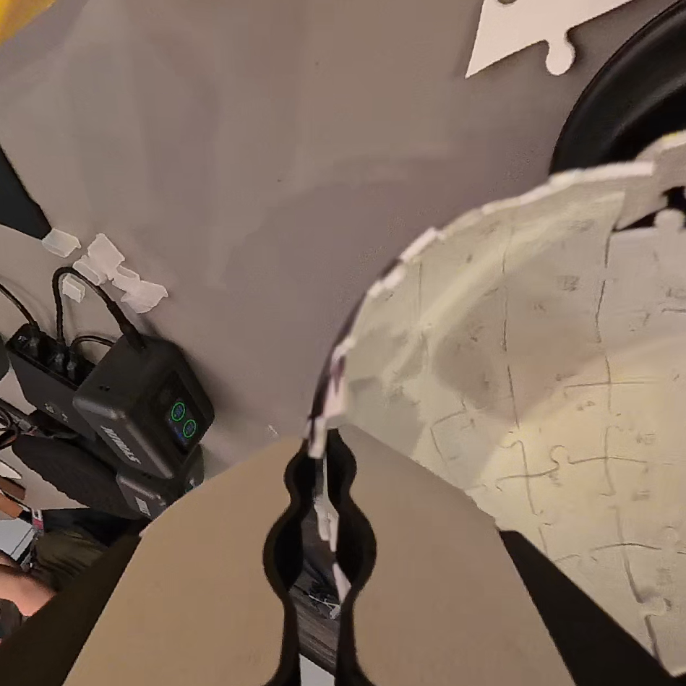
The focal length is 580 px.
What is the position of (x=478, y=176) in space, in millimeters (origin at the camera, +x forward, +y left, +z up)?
(178, -37, 41)

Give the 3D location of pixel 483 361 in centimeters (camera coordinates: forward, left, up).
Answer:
(17.1, -4.0, -0.8)

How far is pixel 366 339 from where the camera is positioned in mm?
130

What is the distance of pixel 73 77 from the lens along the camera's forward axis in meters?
0.23

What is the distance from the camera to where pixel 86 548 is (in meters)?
1.71

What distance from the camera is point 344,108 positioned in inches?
7.21

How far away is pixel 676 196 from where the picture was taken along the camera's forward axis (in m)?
0.13

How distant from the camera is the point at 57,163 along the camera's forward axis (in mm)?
272

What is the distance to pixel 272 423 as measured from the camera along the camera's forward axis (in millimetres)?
368

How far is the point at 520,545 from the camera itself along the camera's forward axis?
88 mm
